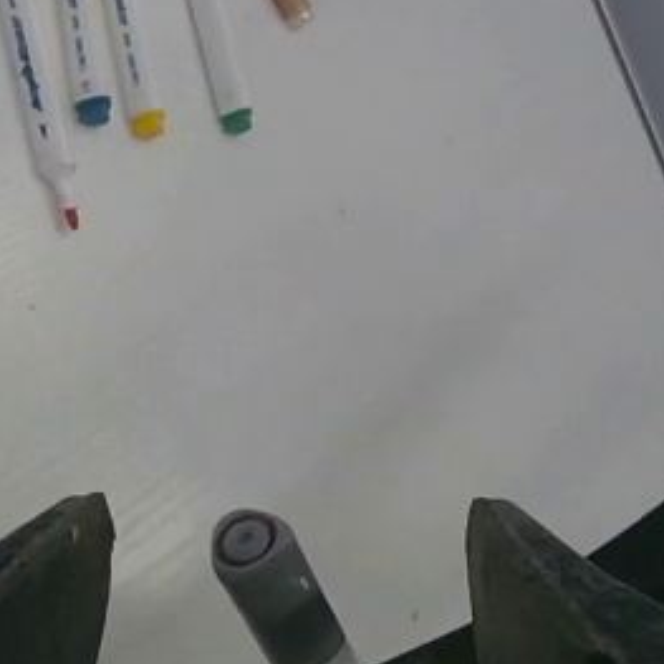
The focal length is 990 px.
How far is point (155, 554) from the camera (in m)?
0.34
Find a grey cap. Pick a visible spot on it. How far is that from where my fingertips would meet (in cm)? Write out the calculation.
Where the fingertips would meet: at (286, 513), depth ≈ 14.9 cm
Grey cap: at (258, 561), depth ≈ 14.7 cm
Ahead = object depth - fingertip depth = 14.7 - 14.9 = -0.2 cm
Right of the fingertips ≈ -0.4 cm
Down from the fingertips ≈ 0.7 cm
Distance = sqrt(ahead^2 + right^2 + down^2) = sqrt((-0.2)^2 + (-0.4)^2 + 0.7^2) = 0.8 cm
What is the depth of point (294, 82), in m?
0.42
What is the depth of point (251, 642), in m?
0.36
